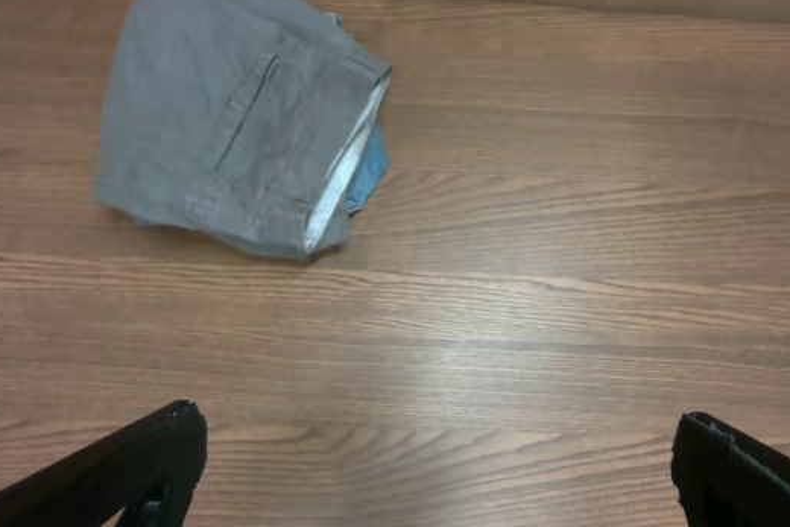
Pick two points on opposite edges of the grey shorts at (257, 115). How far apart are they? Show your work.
Physical size ≈ 24.6 cm
Opposite edges: (111, 76), (364, 144)
Size in the image = √((364 − 111)² + (144 − 76)²) = 262 px
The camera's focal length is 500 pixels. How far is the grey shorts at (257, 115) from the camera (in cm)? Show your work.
Depth = focal length × physical size ÷ size in the image = 500 × 24.6 ÷ 262 = 46.9 cm
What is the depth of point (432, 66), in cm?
61.6
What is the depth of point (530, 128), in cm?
59.9
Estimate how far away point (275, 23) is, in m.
0.483
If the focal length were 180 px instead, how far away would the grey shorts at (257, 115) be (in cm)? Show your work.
Depth = focal length × physical size ÷ size in the image = 180 × 24.6 ÷ 262 = 16.9 cm
